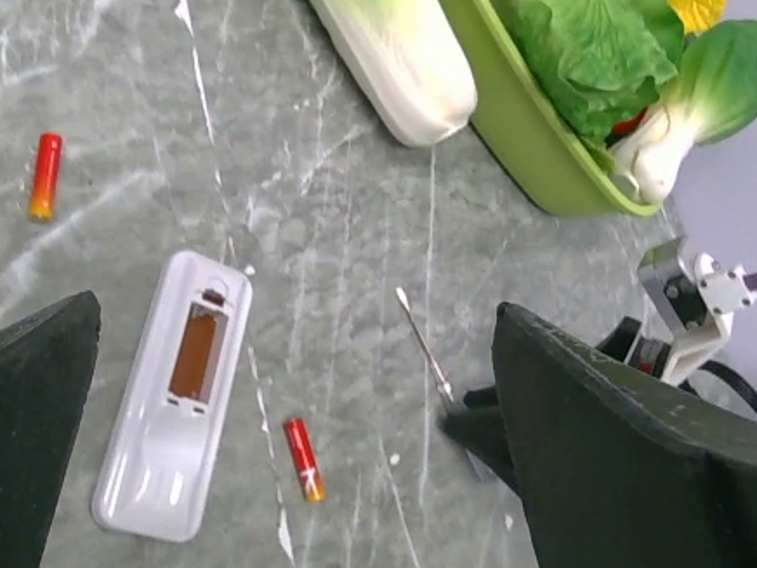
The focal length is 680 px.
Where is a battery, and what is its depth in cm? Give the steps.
Position in the image: (313, 487)
Edge pixels: (292, 420), (317, 501)
Size in the image = √((317 − 292)² + (501 − 420)²) = 85 px
Physical size ≈ 4.4 cm
Depth = focal length × physical size / size in the image = 680 × 4.4 / 85 = 35.2 cm
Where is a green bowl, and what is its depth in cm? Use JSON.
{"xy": [518, 122], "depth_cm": 51.0}
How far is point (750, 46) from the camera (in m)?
0.582
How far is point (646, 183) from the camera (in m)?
0.517
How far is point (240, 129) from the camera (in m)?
0.407
